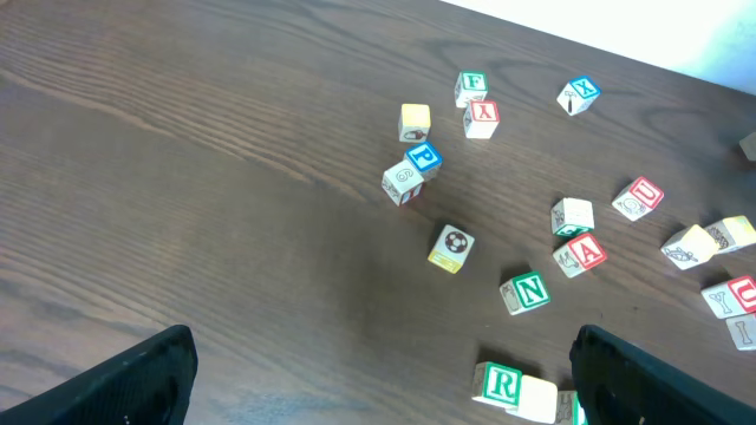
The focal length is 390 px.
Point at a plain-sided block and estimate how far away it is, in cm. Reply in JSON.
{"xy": [691, 247], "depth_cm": 37.7}
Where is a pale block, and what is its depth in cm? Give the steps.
Location: (403, 178)
Endpoints: (386, 193), (418, 172)
Size in pixels = √((418 - 386)² + (193 - 172)²) = 38 px
Real size ≈ 3.9 cm
Distance from the camera = focal length · real size / size in pixels = 390 · 3.9 / 38 = 40.0 cm
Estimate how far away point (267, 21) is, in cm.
50.4
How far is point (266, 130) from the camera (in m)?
0.429
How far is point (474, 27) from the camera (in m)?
0.533
